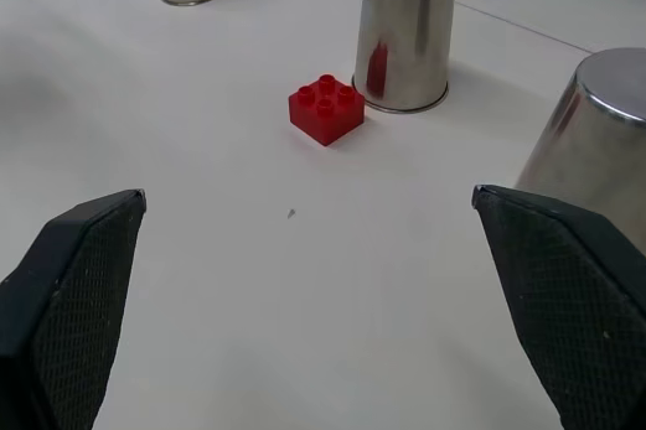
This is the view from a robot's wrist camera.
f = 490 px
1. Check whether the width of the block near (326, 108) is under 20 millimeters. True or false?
false
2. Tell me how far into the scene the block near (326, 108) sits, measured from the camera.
Looks like 27 centimeters.
